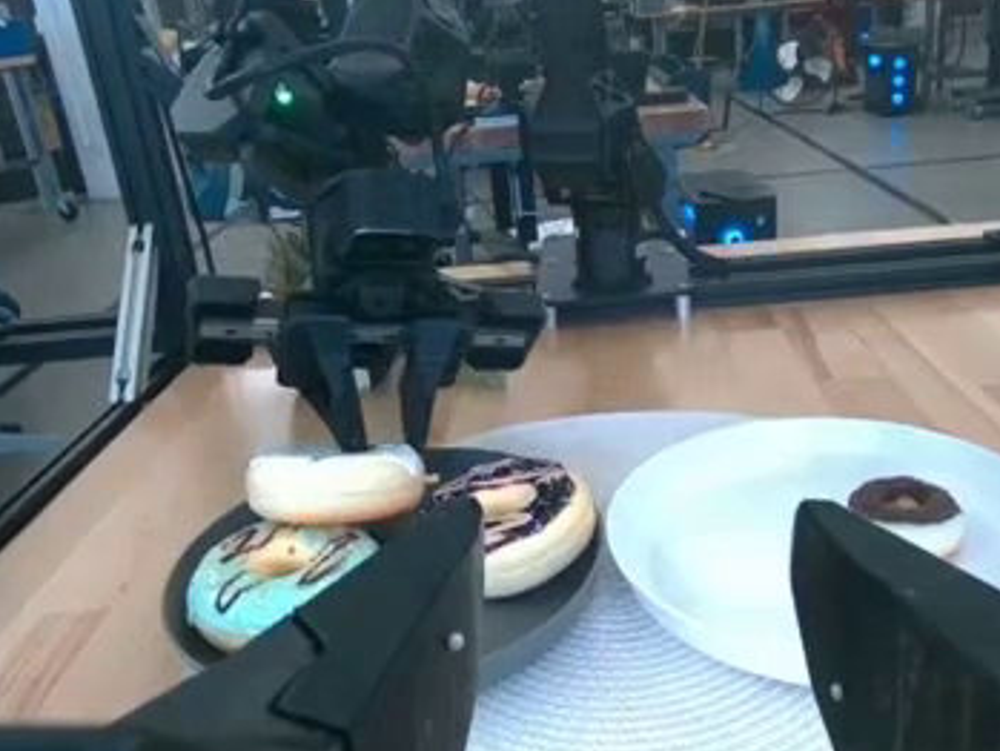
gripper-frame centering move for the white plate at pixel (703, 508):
right by 6.5 cm / down by 15.1 cm
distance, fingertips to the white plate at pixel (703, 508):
35.4 cm
